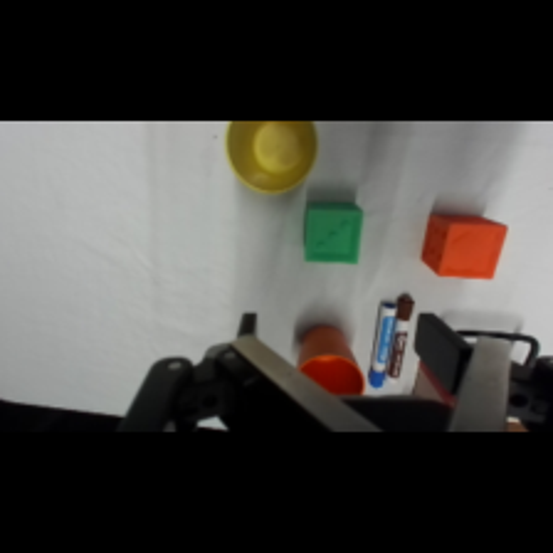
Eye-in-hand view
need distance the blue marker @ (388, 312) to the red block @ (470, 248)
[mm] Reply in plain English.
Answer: distance from the blue marker @ (388, 312) to the red block @ (470, 248) is roughly 116 mm
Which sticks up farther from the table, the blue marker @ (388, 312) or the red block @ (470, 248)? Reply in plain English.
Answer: The one that's taller is the red block.
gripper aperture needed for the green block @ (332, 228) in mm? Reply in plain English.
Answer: The width across the green block @ (332, 228) works out to 52 mm.
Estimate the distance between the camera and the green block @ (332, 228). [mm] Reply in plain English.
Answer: Looking through the camera, the green block @ (332, 228) is about 303 mm away.
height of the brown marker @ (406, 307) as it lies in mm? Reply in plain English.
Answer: In this pose, the height of the brown marker @ (406, 307) is 16 mm.
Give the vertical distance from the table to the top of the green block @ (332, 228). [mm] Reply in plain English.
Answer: Measured up from the table, the highest point of the green block @ (332, 228) is at 51 mm.
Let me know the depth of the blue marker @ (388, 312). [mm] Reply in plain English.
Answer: From the viewpoint of this photo, the blue marker @ (388, 312) is 371 mm away.
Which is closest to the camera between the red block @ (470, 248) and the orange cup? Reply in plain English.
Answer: In the comparison between the red block @ (470, 248) and the orange cup, the closer to the camera is the red block.
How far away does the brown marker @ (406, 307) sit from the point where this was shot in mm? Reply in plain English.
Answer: The brown marker @ (406, 307) has a depth from the camera of 367 mm.
